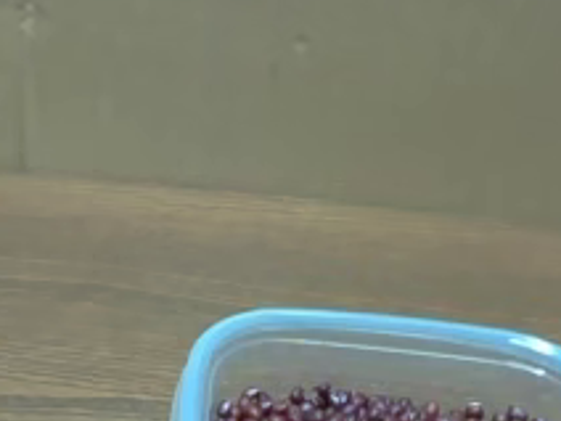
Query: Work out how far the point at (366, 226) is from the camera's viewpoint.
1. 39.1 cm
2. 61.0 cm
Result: 2. 61.0 cm
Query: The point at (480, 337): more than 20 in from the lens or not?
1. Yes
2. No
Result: 2. No
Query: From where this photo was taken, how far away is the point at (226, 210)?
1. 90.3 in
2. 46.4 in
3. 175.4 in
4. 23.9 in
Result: 4. 23.9 in
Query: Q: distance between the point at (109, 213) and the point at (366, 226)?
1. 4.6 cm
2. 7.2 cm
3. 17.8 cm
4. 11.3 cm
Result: 3. 17.8 cm
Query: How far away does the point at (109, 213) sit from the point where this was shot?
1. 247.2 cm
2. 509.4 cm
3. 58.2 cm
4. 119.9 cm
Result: 3. 58.2 cm
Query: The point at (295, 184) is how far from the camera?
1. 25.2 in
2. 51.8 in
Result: 1. 25.2 in
